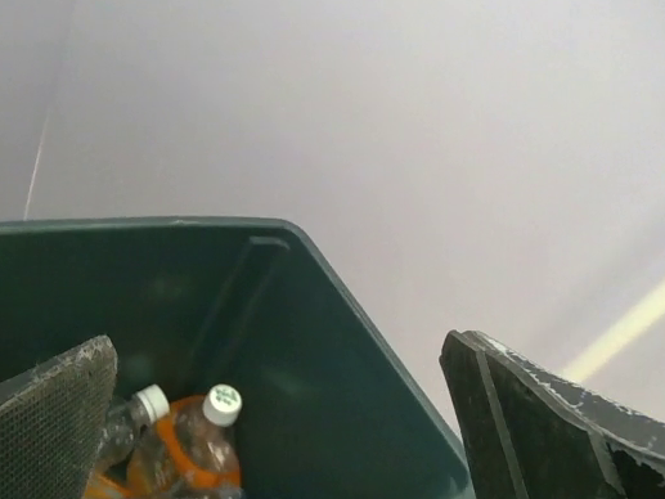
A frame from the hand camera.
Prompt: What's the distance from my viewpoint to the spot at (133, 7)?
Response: approximately 21.2 in

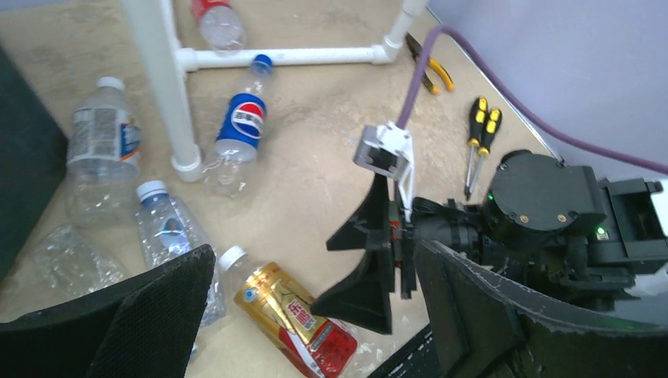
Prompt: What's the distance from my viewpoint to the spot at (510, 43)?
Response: approximately 26.9 in

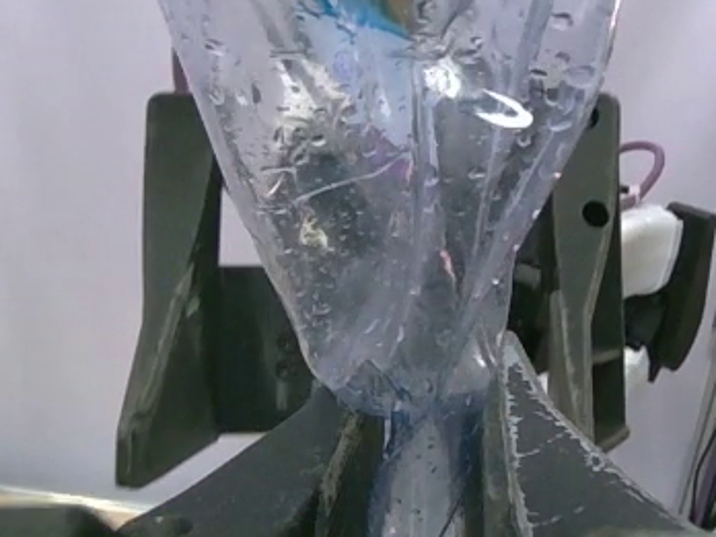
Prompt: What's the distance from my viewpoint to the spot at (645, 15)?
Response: approximately 27.5 in

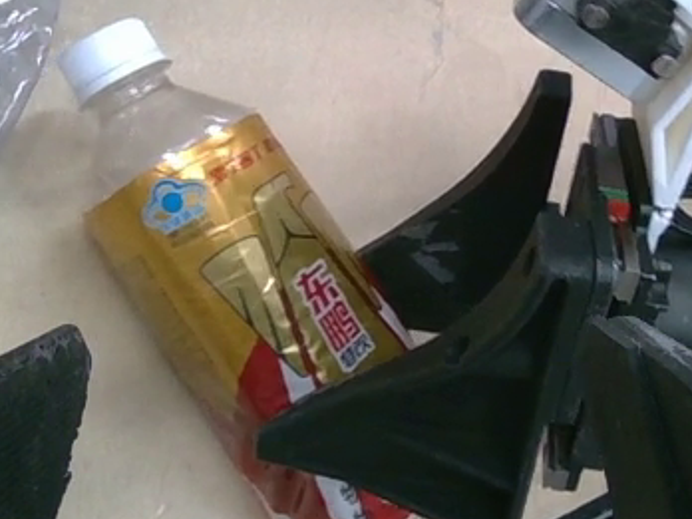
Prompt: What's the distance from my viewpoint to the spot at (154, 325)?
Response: approximately 11.7 in

